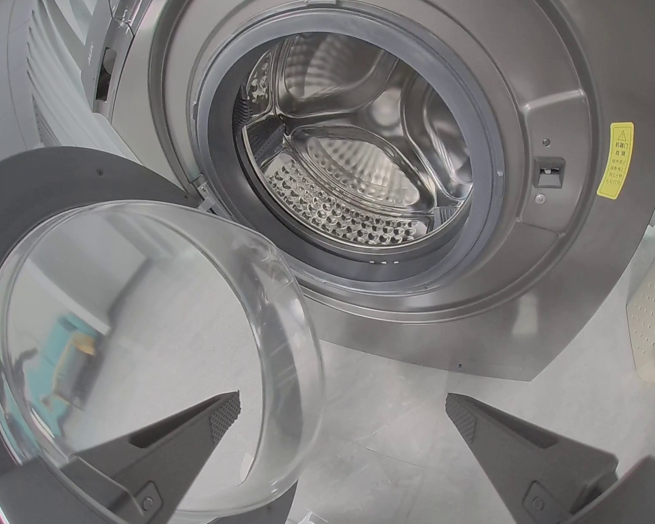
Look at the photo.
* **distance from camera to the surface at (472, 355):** 317 mm.
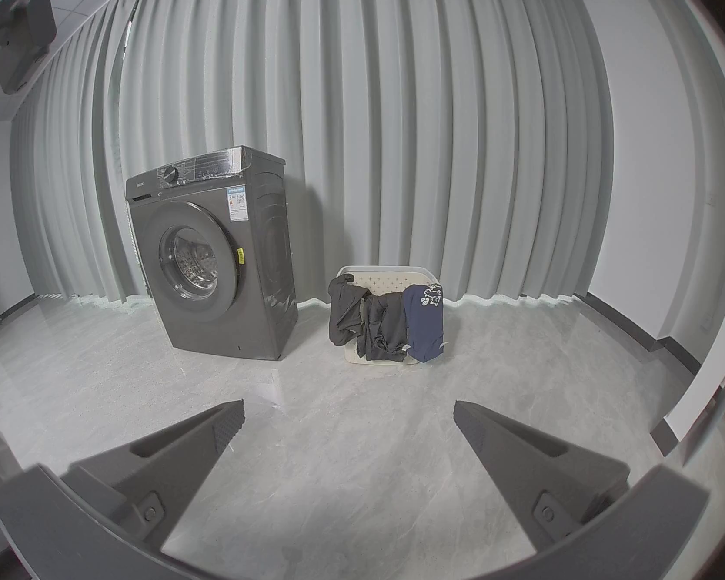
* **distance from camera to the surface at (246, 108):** 905 mm.
